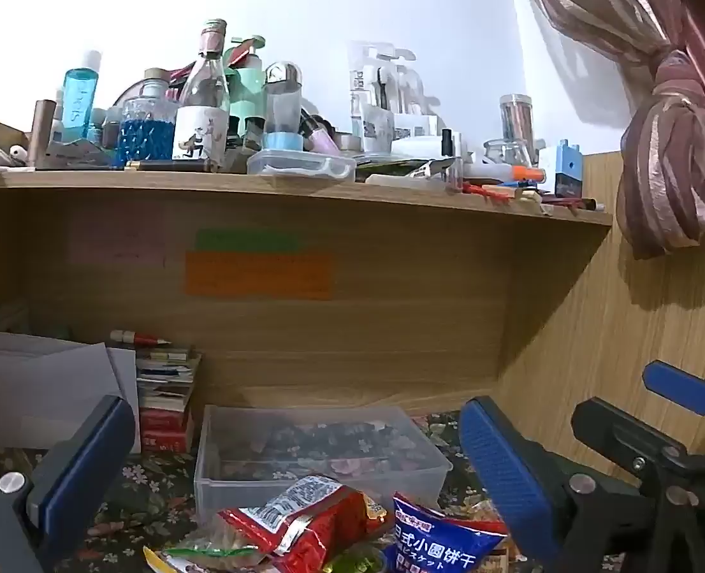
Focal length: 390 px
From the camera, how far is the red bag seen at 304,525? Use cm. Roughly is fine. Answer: Around 23 cm.
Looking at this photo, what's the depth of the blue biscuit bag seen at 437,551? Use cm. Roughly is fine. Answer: Around 23 cm.
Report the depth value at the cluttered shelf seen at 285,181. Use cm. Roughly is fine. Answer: Around 31 cm.
